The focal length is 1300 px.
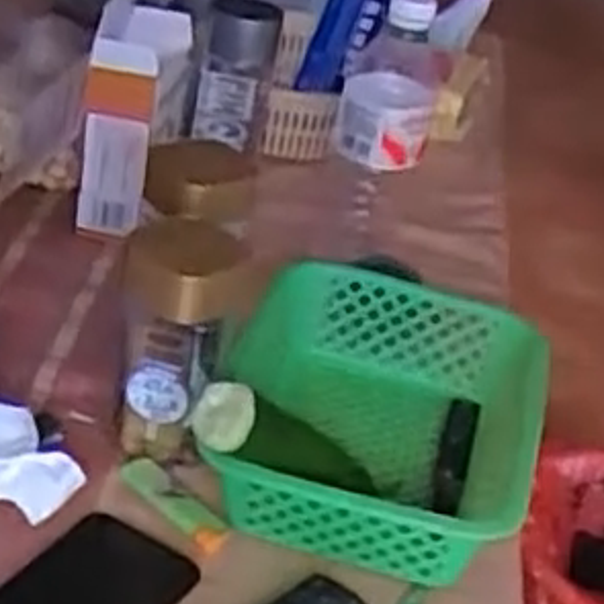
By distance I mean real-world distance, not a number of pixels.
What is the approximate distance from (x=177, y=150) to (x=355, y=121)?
0.526 ft

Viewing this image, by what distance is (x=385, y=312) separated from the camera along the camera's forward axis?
890mm

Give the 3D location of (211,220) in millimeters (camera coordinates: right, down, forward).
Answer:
(-54, -49, 772)

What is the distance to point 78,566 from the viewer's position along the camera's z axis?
692mm

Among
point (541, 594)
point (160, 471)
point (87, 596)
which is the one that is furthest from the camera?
point (541, 594)

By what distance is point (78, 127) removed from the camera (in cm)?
95.6

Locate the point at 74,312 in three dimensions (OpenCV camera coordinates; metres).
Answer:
(-0.164, 0.007, 0.925)

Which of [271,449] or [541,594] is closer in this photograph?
[271,449]

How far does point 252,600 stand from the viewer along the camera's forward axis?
0.69m

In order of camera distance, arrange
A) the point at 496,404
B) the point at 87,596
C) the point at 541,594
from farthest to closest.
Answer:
1. the point at 541,594
2. the point at 496,404
3. the point at 87,596

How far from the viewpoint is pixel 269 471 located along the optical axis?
27.19 inches

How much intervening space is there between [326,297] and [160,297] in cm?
20.8

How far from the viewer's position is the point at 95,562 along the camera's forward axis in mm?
696

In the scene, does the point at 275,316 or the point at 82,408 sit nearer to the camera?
the point at 82,408

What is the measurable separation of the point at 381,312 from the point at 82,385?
0.21 m

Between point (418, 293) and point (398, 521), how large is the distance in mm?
224

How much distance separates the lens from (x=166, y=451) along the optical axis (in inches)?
30.32

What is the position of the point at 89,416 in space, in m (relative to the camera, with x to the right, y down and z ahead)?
(-0.133, 0.072, 0.798)

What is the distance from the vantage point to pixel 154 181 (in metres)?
0.83

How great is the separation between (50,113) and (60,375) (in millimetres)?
327

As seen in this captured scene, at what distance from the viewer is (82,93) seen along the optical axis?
0.93 metres

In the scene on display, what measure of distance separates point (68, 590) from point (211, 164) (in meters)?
0.28

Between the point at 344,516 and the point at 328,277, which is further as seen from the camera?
the point at 328,277
